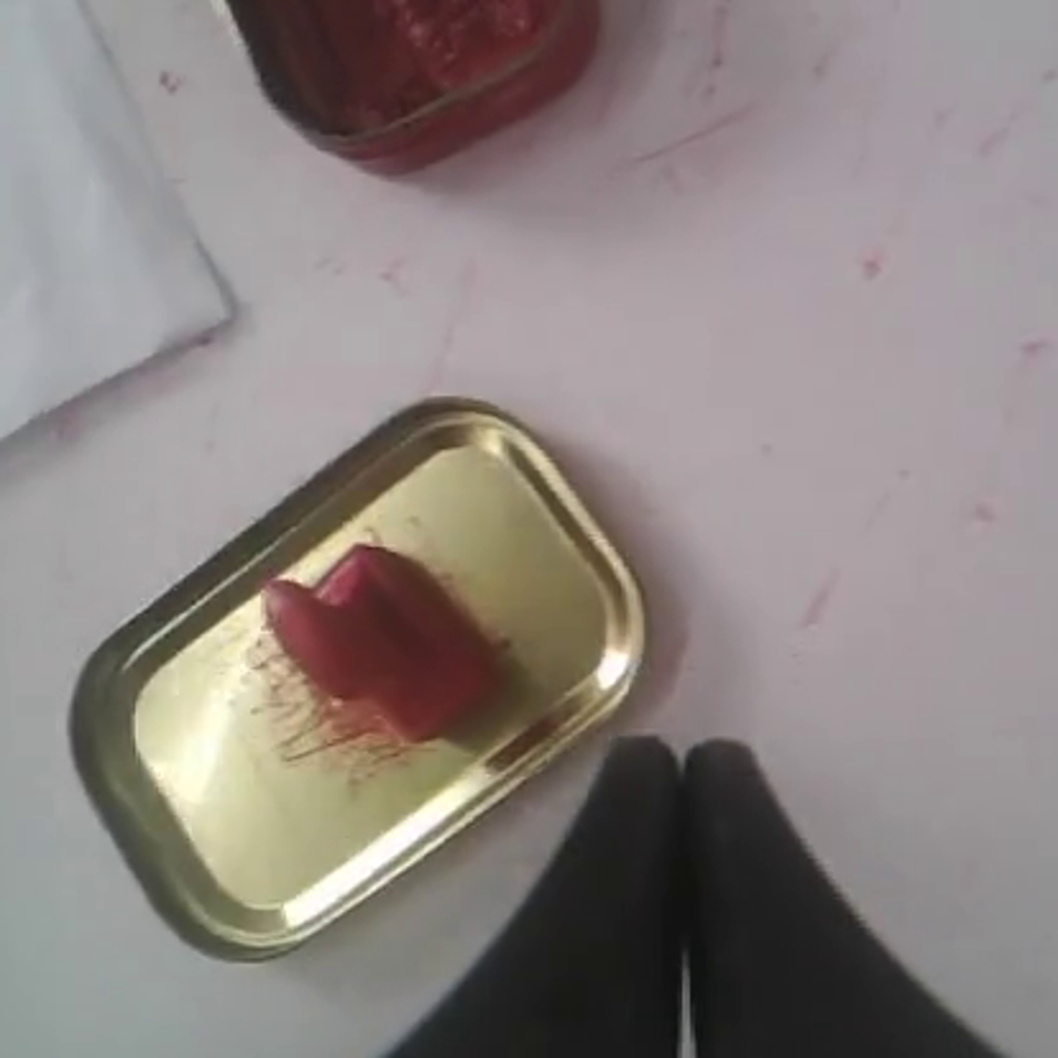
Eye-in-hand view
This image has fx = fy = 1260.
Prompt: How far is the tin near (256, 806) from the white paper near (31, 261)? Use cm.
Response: 15 centimetres

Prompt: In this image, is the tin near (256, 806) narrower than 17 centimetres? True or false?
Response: true

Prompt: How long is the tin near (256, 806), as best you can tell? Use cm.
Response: 13 centimetres

